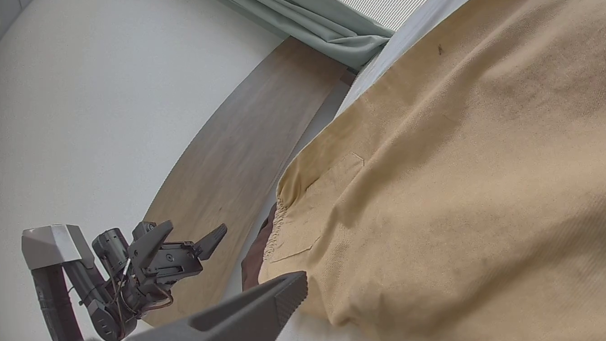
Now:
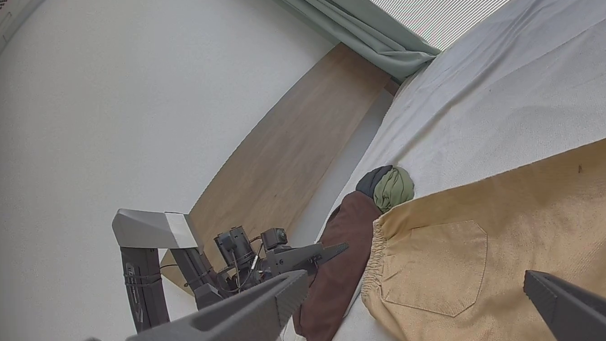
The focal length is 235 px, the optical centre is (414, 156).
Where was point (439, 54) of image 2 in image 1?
[393, 35]
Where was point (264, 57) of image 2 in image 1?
[206, 60]
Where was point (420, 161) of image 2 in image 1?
hidden
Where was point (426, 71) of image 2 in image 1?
[379, 54]
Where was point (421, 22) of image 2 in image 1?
[371, 2]
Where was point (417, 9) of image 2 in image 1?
out of view
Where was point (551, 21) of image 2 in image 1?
out of view
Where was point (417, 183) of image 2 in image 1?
hidden
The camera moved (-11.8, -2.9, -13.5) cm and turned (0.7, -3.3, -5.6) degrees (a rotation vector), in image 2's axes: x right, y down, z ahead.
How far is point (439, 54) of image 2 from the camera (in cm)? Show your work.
Same point in image 1: (393, 35)
Lens distortion: too large to triangulate
Depth ≈ 122.2 cm
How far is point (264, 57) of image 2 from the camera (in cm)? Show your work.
Same point in image 1: (206, 60)
Lens distortion: too large to triangulate
Depth ≈ 105.3 cm
